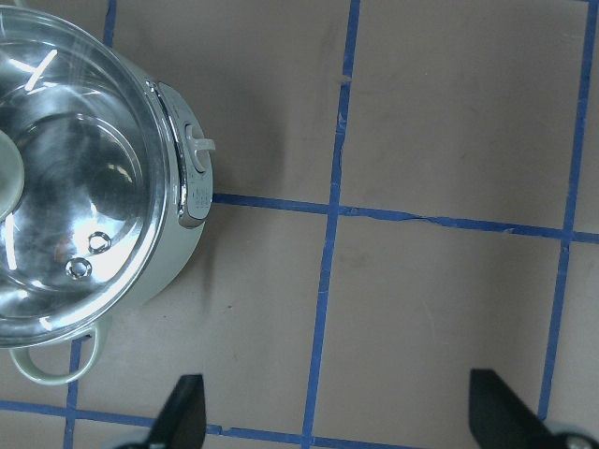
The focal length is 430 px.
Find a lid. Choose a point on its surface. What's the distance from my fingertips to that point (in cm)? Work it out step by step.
Where the fingertips would meet: at (334, 384), depth ≈ 16.0 cm
Lid: at (81, 226), depth ≈ 39.6 cm
Forward = object depth − fingertip depth = 39.6 − 16.0 = 23.6 cm
Right of the fingertips ≈ -21.5 cm
Down from the fingertips ≈ -5.5 cm
Distance = √(forward² + right² + down²) = √(23.6² + (-21.5)² + (-5.5)²) = 32.4 cm
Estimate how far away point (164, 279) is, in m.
0.36
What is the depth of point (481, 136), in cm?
43.1
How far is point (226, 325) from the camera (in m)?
0.44
